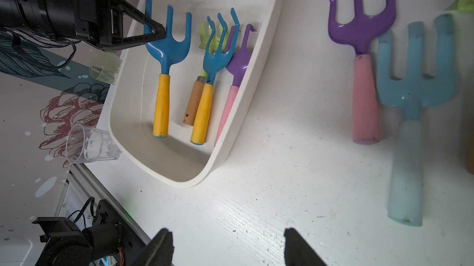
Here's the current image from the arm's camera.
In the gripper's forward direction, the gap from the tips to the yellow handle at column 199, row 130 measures 21.5 cm.
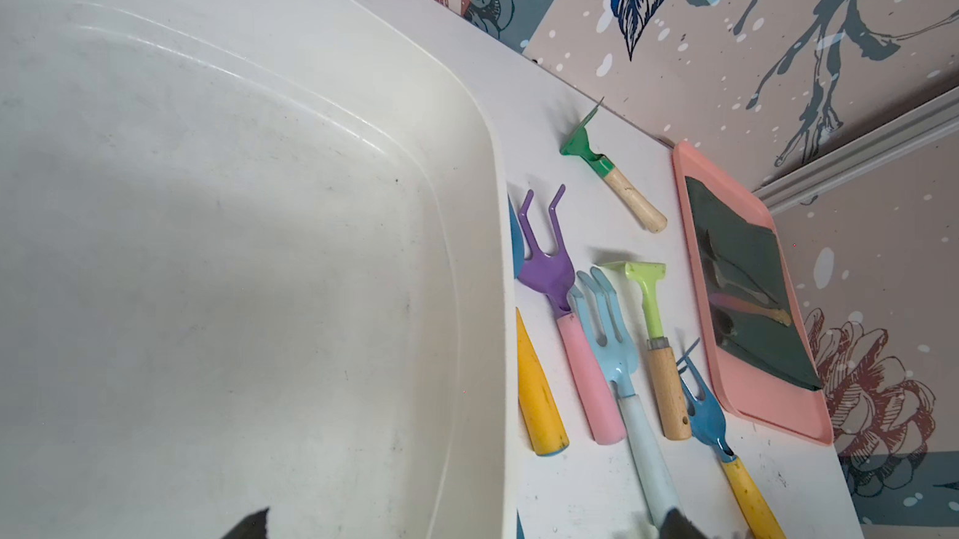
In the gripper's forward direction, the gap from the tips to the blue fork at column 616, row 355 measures 24.5 cm.
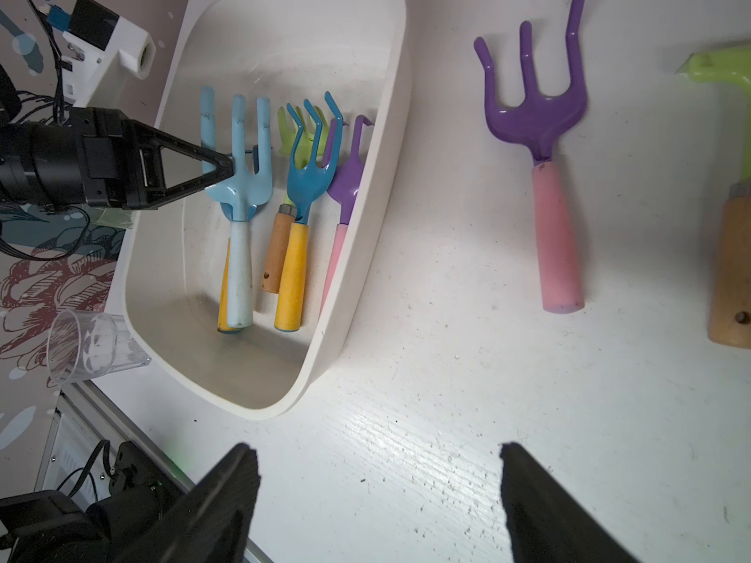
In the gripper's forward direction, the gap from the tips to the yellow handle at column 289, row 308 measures 20.0 cm.
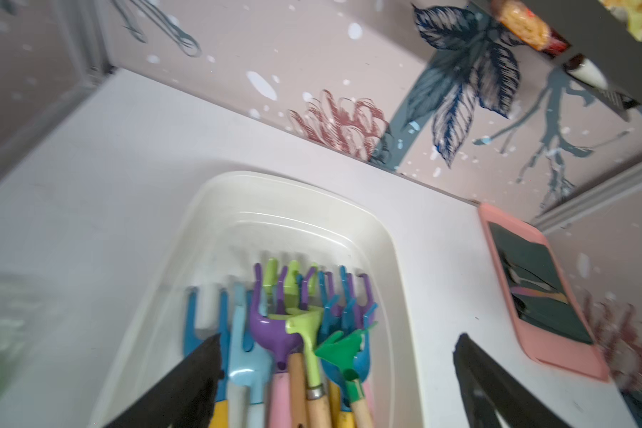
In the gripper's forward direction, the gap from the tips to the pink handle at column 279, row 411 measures 6.5 cm.
